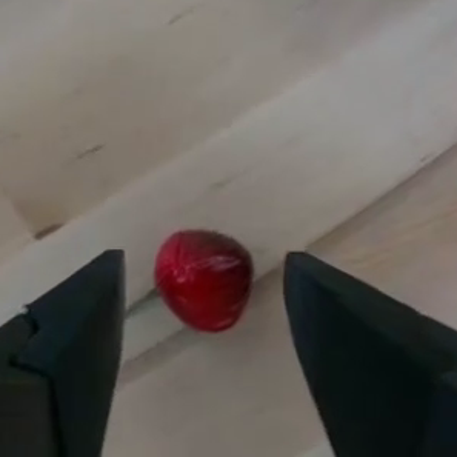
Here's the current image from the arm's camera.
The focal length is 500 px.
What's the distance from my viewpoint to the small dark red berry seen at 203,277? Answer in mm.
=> I'd estimate 113 millimeters.
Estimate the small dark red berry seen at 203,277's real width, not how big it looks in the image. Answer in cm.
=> I'd estimate 2.4 centimeters.
